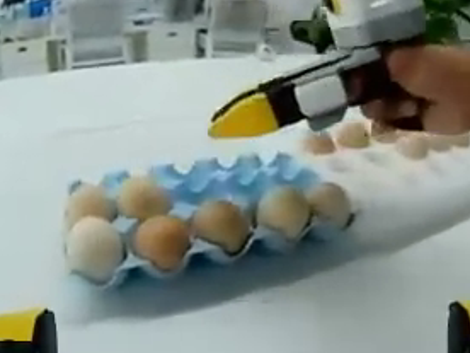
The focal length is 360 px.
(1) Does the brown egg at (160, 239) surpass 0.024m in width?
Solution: Yes.
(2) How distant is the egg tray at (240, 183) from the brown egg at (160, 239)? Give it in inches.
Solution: Approx. 5.1in.
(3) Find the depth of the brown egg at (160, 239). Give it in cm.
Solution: Approx. 22.9cm.
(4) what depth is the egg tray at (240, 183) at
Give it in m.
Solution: Approx. 0.344m.
